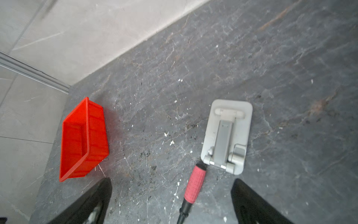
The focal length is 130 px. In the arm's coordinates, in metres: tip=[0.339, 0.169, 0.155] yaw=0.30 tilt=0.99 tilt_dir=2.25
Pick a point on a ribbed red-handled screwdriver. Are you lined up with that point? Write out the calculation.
Ribbed red-handled screwdriver: pixel (194, 184)
Going straight down, the gripper lands at: (213, 176)
Error right in the image ~ -0.026 m
Error up in the image ~ -0.010 m
Image right, in the arm's axes = (cos(yaw), sin(yaw)) = (cos(0.30), sin(0.30)) = (0.955, 0.296)
Image up, in the arm's axes = (-sin(yaw), cos(yaw)) = (-0.296, 0.955)
Move = error right * image right + error up * image up = -0.026 * (0.955, 0.296) + (-0.010) * (-0.296, 0.955) = (-0.022, -0.017) m
New position = tip + move = (0.339, 0.169) + (-0.022, -0.017) = (0.317, 0.152) m
Length of the move = sqrt((-0.022)**2 + (-0.017)**2) = 0.028 m
Lined up (within 0.02 m)? 0.028 >= 0.02, so no
